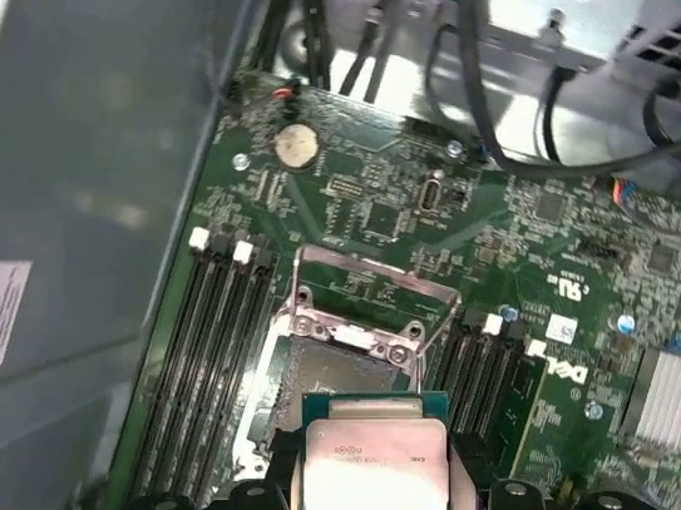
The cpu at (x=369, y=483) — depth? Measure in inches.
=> The camera is 5.5 inches from the cpu at (x=369, y=483).
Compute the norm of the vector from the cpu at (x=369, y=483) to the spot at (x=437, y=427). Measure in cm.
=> Roughly 2.5 centimeters in a straight line.
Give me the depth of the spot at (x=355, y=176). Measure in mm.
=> Its depth is about 238 millimeters.
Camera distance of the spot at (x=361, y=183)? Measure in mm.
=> It's about 238 millimeters away.
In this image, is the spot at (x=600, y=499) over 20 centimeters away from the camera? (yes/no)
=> no
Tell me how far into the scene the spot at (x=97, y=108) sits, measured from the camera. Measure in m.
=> About 0.144 meters.
